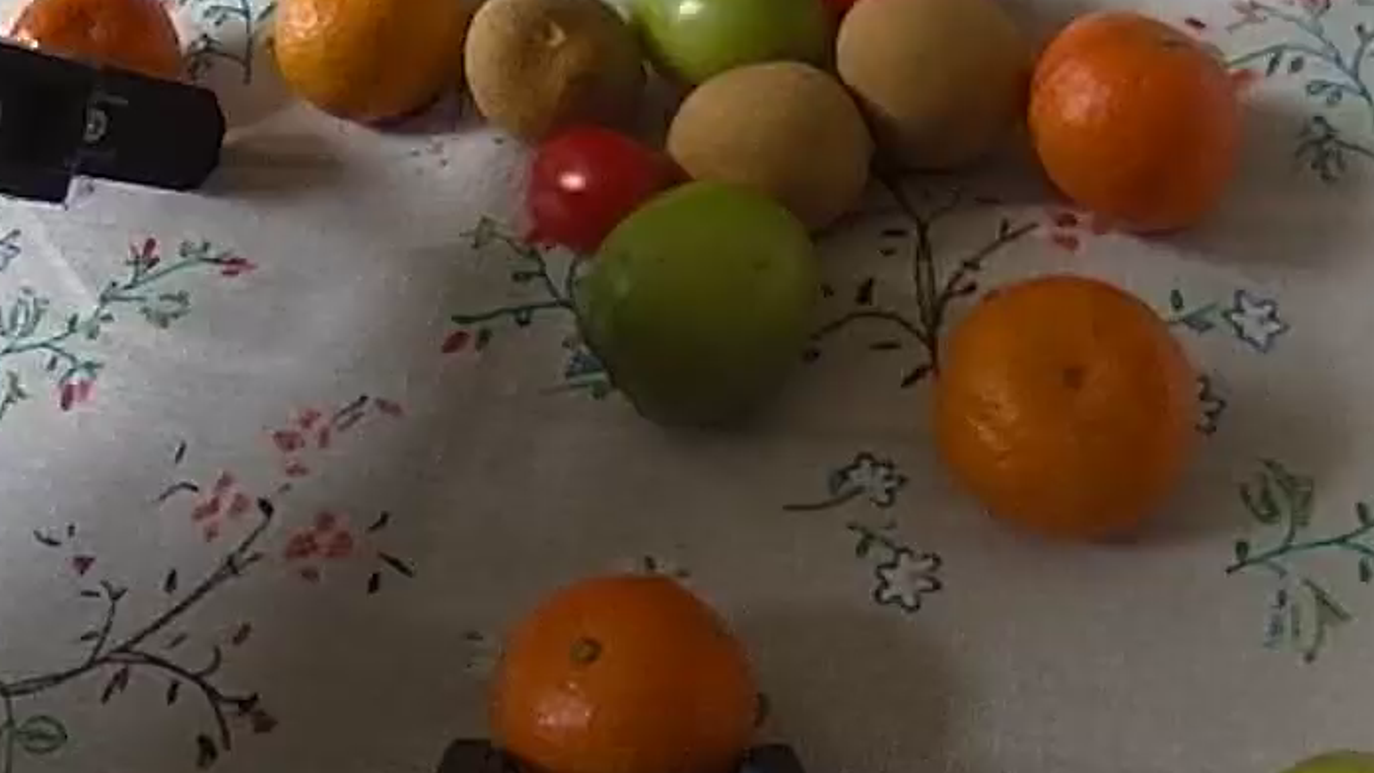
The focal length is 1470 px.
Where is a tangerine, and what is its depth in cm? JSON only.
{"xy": [627, 704], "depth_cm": 13.8}
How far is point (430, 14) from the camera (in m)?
0.24
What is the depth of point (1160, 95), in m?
0.19
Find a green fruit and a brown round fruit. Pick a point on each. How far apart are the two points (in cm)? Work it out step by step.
Green fruit: at (704, 286), depth ≈ 18.9 cm
Brown round fruit: at (781, 125), depth ≈ 20.4 cm
Difference in the image plane ≈ 2.8 cm
Depth difference = 20.4 − 18.9 = 1.5 cm
Distance = √(difference in the image plane² + depth difference²) = √(2.8² + 1.5²) = 3.2 cm
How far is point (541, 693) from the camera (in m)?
0.14
